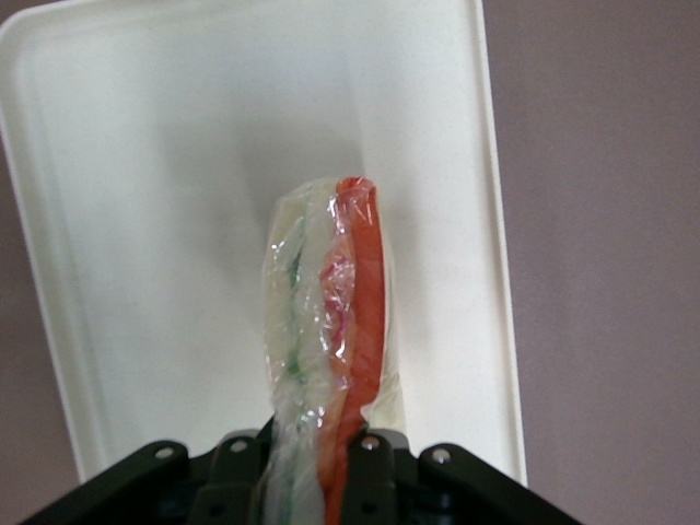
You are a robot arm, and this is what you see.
the sandwich @ (327, 328) observed depth (cm)	13
measured depth of the cream-beige tray @ (163, 219) (cm)	24
the spot at pixel (596, 393) distance from lens (cm)	23
estimated 3D distance, the cream-beige tray @ (163, 219) to the sandwich @ (327, 328) (cm)	16
